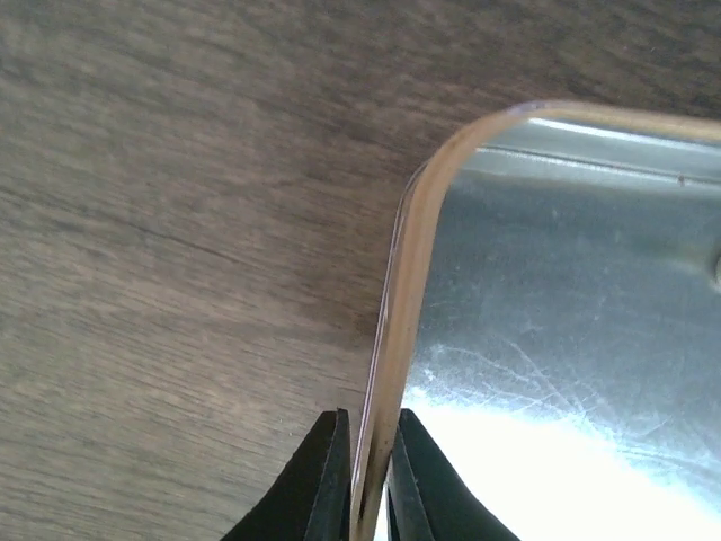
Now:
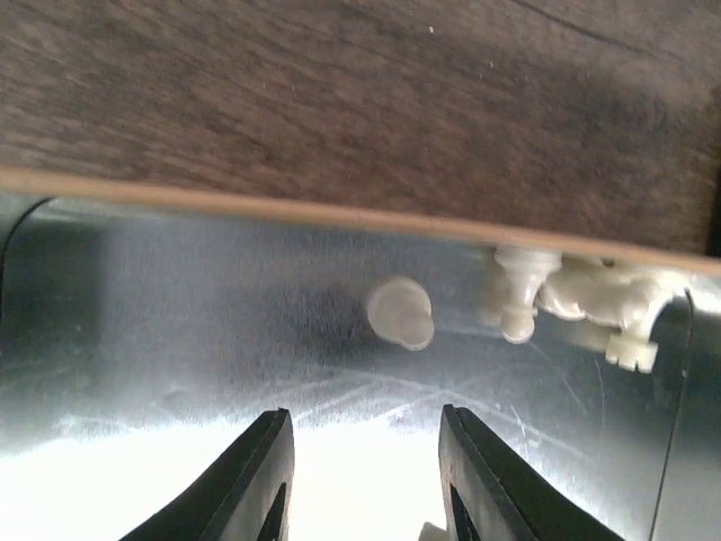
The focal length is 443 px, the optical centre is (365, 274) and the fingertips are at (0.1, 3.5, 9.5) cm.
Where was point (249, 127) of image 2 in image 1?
[607, 89]
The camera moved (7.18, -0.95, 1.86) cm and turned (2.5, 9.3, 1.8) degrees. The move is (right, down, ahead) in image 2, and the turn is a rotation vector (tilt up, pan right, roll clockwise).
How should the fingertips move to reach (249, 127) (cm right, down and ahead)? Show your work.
In image 1: (607, 89)
Lens distortion: small
With the camera's turn undone = (607, 89) rotated by (-2.5, -9.3, -1.8) degrees = (513, 117)
Disparity in x = 513 − 249 = 264 px
Pixels from centre = 513 − 365 = 148 px
Depth = (focal length × move right − pixels from centre × move ahead) / disparity = (443 × 7.18 − 148 × 1.86) / 264 = (3180.74 − 275.28) / 264 = 2905.46 / 264 = 11.0 cm
Right of the camera = (x − centre x) × depth / focal length = (249 − 365) × 11.0 / 443 = -2.9 cm
Down from the camera = (y − centre y) × depth / focal length = (127 − 274) × 11.0 / 443 = -3.7 cm
From the fingertips = (right, down, depth) − fingertips = (-2.9, -3.7, 11.0) − (0.1, 3.5, 9.5) = (-3.0, -7.2, 1.5) cm
Between the fingers? no
